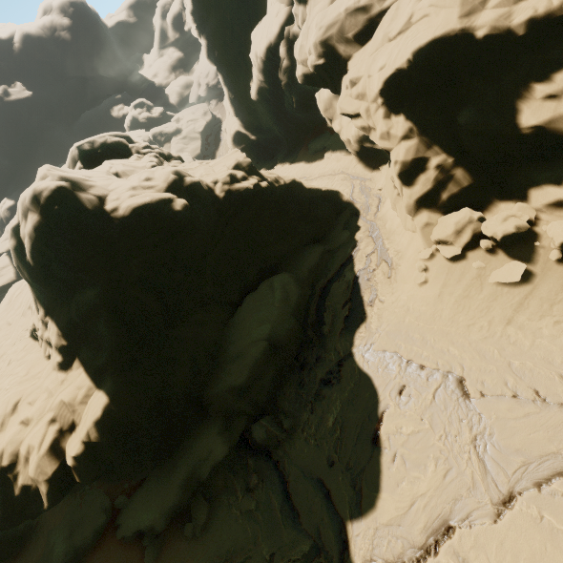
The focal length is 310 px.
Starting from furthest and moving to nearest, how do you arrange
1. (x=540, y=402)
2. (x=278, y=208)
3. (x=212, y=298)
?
(x=278, y=208) > (x=212, y=298) > (x=540, y=402)

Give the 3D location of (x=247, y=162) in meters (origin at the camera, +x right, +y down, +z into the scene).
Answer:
(-1.82, -6.29, 16.40)

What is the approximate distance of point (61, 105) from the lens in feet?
225

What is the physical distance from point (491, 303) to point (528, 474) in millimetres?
4921

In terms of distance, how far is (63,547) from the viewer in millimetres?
11730

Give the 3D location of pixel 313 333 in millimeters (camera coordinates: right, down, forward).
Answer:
(1472, 2439, 14172)

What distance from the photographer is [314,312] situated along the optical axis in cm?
1499

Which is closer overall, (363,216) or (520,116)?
(520,116)

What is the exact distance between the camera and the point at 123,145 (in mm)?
17414

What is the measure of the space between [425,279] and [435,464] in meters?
6.47

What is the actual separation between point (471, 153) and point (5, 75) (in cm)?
9653

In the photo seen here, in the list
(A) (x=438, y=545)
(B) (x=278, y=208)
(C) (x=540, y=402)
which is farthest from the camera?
(B) (x=278, y=208)

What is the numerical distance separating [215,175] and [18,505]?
15314mm

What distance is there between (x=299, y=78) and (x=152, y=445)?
19353 millimetres

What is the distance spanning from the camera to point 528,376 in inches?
339

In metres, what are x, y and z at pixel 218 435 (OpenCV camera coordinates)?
(-2.55, 6.18, 11.97)

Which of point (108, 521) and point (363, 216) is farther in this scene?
point (363, 216)

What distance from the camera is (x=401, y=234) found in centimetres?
1436

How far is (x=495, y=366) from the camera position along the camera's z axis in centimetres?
921

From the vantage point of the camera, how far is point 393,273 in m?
13.7

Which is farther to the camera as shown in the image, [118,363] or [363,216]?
[363,216]

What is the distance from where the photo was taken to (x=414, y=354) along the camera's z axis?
10850 mm

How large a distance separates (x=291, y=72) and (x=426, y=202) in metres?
20.1
